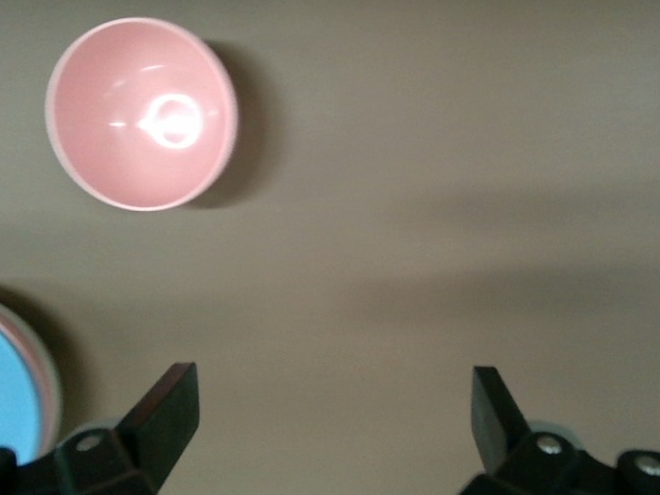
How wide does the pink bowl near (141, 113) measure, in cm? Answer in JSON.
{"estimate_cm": 14.0}
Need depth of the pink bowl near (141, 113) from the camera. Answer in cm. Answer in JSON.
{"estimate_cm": 36.7}
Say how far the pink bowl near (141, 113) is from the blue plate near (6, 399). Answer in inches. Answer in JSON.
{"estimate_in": 10.9}
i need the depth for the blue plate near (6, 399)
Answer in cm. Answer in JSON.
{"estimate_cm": 39.9}
